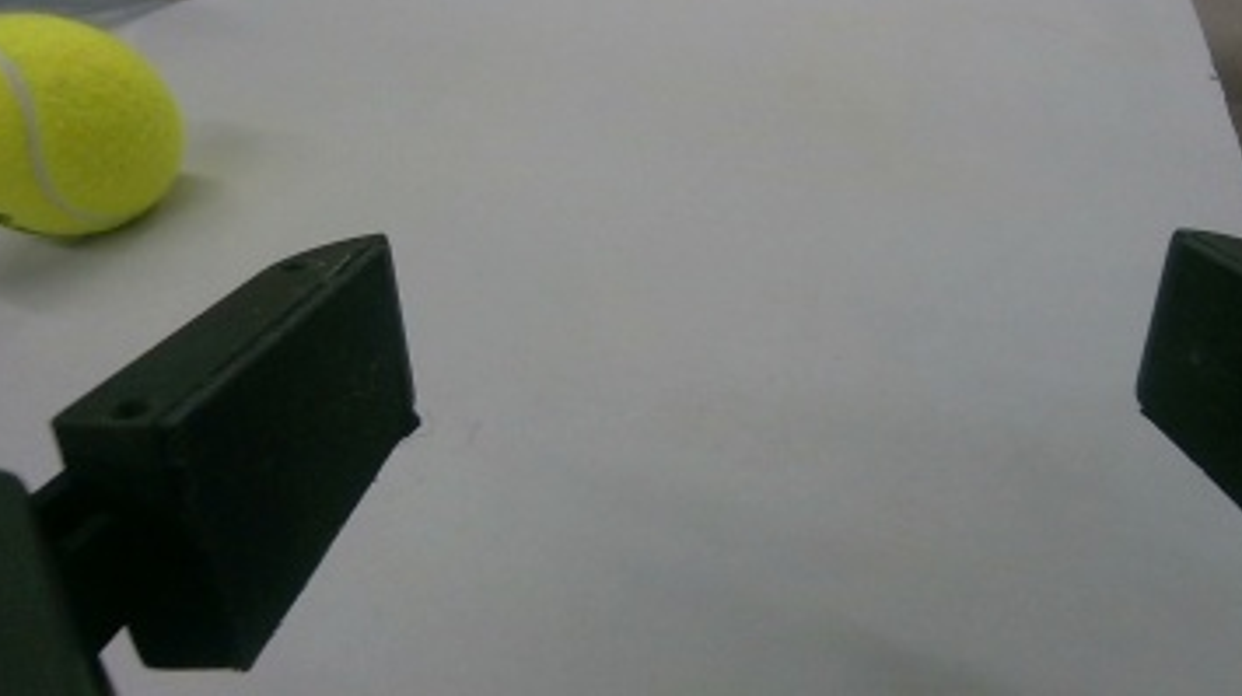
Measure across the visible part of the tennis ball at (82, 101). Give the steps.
True size ~ 6.1 cm
Opposite edges: (82, 26), (82, 232)
Size in the image = 232 - 26 = 206 px
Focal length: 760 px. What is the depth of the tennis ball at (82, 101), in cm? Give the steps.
Depth = focal length * true size / size in the image = 760 * 6.1 / 206 = 22.5 cm
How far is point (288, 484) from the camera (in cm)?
6.8
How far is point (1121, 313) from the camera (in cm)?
18.4
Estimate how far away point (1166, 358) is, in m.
0.088
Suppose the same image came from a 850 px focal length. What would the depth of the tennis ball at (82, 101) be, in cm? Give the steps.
Depth = focal length * true size / size in the image = 850 * 6.1 / 206 = 25.2 cm
